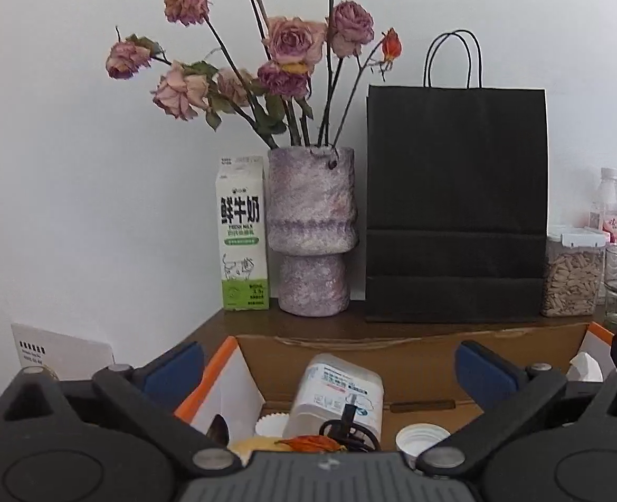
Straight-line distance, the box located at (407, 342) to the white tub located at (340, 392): 8 cm.
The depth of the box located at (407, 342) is 32 cm.
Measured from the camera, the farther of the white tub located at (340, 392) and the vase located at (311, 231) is the vase.
